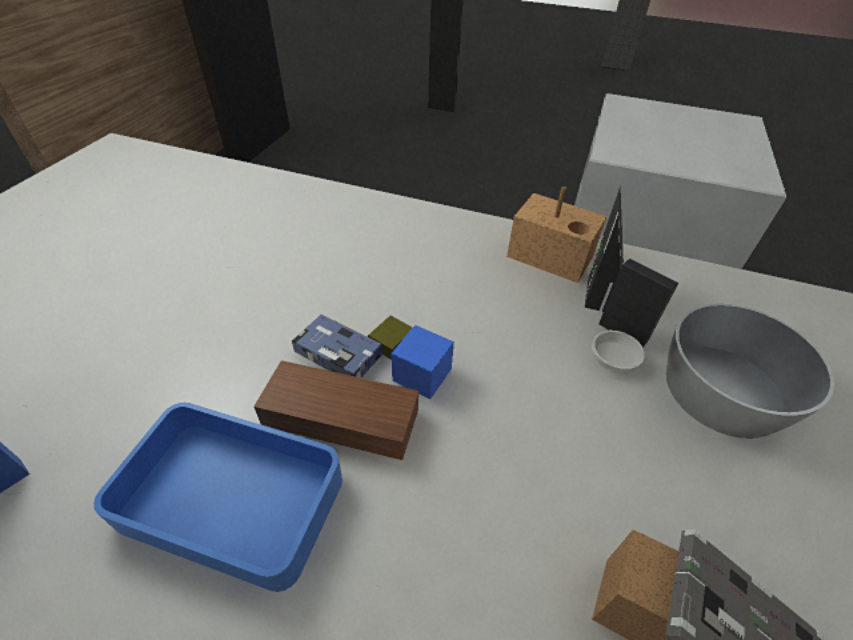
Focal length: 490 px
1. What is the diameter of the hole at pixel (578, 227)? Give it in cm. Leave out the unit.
2.5
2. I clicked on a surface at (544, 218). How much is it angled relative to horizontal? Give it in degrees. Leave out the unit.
1
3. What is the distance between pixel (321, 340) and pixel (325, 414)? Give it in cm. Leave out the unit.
9.6
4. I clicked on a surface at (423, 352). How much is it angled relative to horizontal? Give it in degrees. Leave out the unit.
0
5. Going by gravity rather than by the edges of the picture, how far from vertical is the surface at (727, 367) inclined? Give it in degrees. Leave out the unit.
90
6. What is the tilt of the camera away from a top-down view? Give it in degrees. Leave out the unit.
44
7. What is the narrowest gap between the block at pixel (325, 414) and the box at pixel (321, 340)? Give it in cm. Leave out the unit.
1.1
